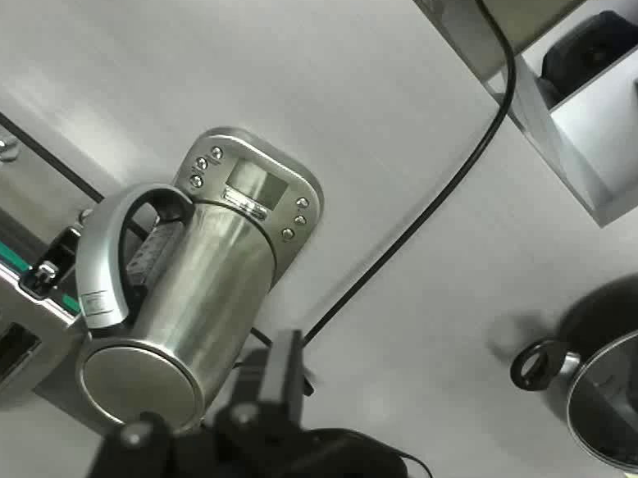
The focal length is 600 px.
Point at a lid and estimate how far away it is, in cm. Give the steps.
Pixel: (133, 382)
Edge pixels: (80, 378), (195, 392)
Apparent span = sqrt((195 - 80)**2 + (392 - 378)**2) = 116 px
Actual span ~ 11.4 cm
Depth = focal length * actual span / apparent span = 600 * 11.4 / 116 = 59.0 cm
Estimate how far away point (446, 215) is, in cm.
71.7
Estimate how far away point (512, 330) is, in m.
0.80
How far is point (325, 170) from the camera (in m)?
0.71
